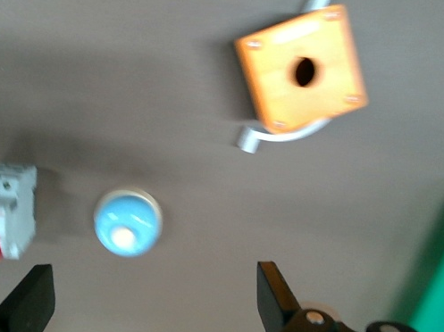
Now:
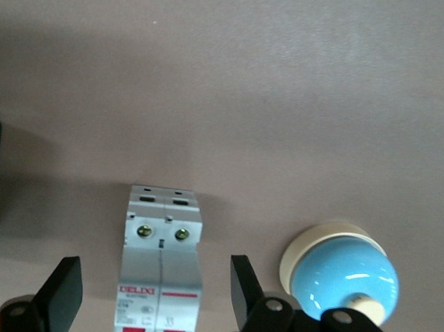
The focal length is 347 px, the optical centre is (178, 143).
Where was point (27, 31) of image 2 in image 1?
out of view
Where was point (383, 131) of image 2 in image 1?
[147, 130]
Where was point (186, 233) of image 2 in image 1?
[8, 184]
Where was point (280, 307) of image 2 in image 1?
on the gripper
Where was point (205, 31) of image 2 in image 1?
[31, 73]
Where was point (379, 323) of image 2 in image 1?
[132, 243]
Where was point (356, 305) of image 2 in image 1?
[117, 231]
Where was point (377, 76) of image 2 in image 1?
[137, 96]
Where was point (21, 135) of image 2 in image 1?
out of view
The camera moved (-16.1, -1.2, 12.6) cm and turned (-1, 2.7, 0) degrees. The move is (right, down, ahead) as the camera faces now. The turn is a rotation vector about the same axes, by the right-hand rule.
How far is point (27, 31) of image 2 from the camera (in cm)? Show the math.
Same point in image 1: out of view, so can't triangulate
Depth ≈ 17.1 cm
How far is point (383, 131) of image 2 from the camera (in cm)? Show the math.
Same point in image 1: (147, 130)
Lens distortion: small
Without the rotation = (147, 130) rotated by (1, -2.7, 0) degrees = (130, 124)
Shift in x = 130 - 383 = -253 px
Pixels from centre = 130 - 178 = -48 px
Depth = (focal length * move right - pixels from centre * move ahead) / shift = (347 * (-16.1) - (-48) * 12.6) / (-253) = (-5586.7 - (-604.8)) / (-253) = -4981.9 / (-253) = 19.7 cm
